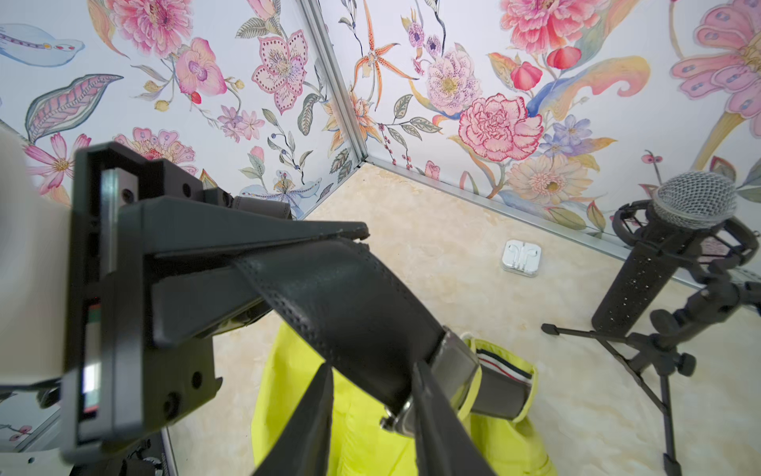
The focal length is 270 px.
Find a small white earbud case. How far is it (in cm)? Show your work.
Pixel: (521, 257)
Endpoints: (517, 273), (524, 242)
Size in pixels = sqrt((524 - 517)^2 + (273 - 242)^2) = 32 px
Physical size: about 5.8 cm
Distance = focal length * physical size / size in pixels = 270 * 5.8 / 32 = 48.9 cm
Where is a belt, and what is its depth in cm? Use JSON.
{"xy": [350, 313], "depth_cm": 8.7}
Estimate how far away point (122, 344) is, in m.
0.083
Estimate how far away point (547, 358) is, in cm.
38.3
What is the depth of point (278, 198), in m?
0.765
